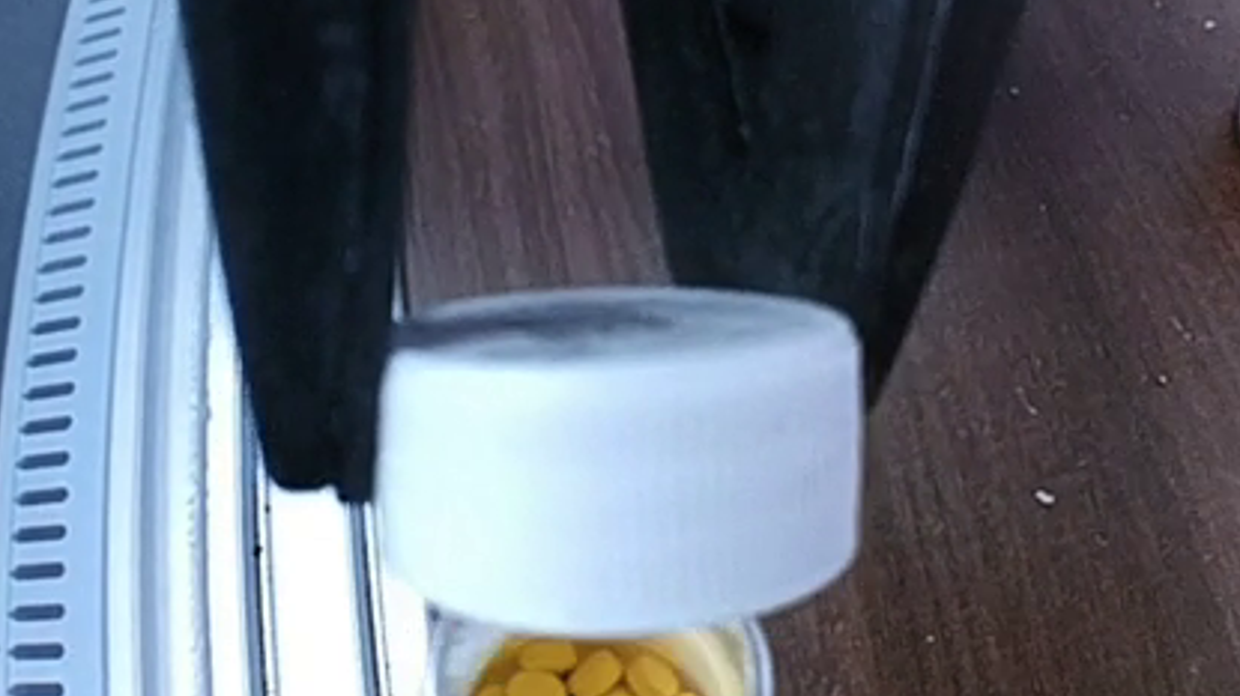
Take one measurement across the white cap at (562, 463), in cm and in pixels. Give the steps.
Real size ≈ 2.3 cm
Edge pixels: (377, 463), (859, 463)
Size in the image = 859 - 377 = 482 px
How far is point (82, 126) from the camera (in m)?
0.32
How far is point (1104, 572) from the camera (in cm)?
22.2
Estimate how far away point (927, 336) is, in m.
0.26
